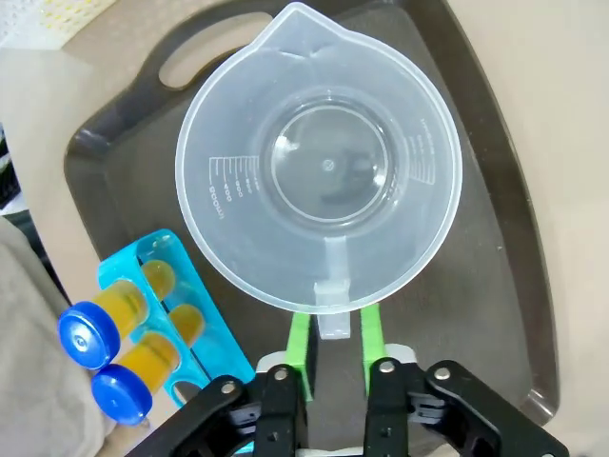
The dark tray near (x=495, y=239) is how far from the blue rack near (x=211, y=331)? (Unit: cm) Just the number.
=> 21.3
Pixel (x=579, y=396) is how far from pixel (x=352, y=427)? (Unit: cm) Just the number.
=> 24.4
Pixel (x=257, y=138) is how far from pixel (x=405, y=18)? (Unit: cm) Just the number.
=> 13.0
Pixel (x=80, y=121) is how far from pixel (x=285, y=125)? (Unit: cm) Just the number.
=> 17.9
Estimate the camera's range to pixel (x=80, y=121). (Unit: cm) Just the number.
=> 23.1
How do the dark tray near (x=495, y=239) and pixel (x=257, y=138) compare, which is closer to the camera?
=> pixel (x=257, y=138)
